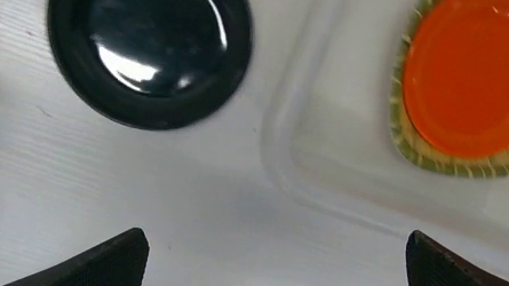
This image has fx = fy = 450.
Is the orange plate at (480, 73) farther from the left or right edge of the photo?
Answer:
left
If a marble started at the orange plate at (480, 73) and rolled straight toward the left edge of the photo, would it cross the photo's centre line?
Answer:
yes
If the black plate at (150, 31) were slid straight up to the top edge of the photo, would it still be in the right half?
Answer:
no
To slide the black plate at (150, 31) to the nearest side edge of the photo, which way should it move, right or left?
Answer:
left
